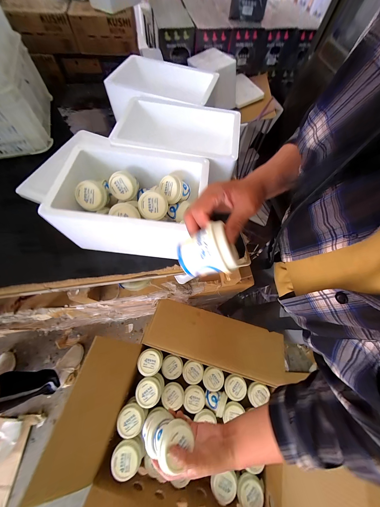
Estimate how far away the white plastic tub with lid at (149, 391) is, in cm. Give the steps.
Edge pixels: (149, 376), (149, 409)
Physical size ≈ 9.9 cm
Size in pixels = 409 - 376 = 33 px
Focal length ≈ 170 px
Depth = focal length × physical size / size in pixels = 170 × 9.9 / 33 = 51.0 cm
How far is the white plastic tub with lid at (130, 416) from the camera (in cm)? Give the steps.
Edge pixels: (135, 401), (122, 438)
Physical size ≈ 11.4 cm
Size in pixels = √((135 - 122)² + (438 - 401)²) = 39 px
Depth = focal length × physical size / size in pixels = 170 × 11.4 / 39 = 49.7 cm
